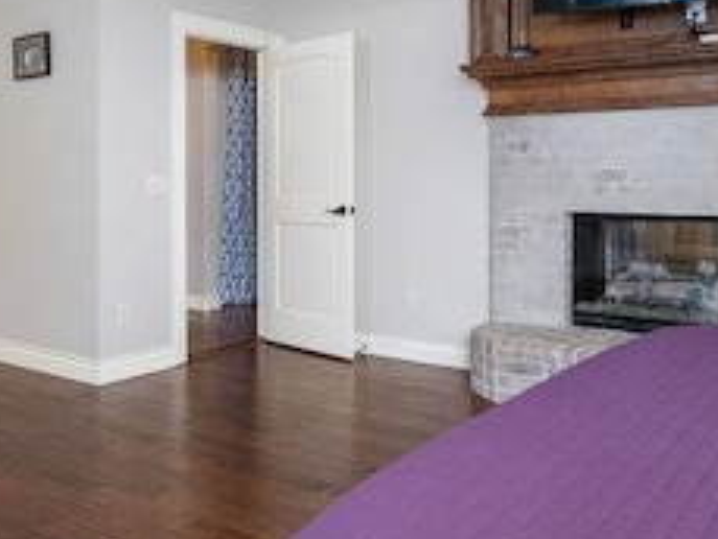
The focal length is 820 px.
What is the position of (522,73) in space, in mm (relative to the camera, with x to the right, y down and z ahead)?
(865, -1086, 4439)

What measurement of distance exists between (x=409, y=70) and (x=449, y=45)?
0.30m

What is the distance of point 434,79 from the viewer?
4879 millimetres

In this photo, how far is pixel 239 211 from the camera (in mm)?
7088

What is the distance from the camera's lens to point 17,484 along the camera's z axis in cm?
305

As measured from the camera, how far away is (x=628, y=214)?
4353 mm

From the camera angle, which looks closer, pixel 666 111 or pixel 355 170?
pixel 666 111

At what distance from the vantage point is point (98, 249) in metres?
4.37

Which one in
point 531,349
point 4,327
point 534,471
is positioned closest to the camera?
point 534,471

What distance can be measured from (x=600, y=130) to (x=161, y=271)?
2590 millimetres

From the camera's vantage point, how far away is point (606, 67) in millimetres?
4207

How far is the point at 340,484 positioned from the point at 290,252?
247cm

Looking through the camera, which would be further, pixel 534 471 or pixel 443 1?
pixel 443 1

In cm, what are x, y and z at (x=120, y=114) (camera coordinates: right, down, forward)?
(-134, -88, 439)

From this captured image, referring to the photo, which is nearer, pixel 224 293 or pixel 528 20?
pixel 528 20

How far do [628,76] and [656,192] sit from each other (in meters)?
0.61

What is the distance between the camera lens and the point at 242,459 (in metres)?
3.35

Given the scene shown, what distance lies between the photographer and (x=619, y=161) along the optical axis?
4.35 m

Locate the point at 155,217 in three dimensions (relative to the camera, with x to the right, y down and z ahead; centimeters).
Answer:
(-121, -32, 471)

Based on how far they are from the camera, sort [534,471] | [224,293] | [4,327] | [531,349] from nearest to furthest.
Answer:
[534,471] → [531,349] → [4,327] → [224,293]

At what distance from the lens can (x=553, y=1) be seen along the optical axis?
415 cm

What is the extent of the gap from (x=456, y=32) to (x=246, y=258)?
313cm

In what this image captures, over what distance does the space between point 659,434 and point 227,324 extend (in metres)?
5.10
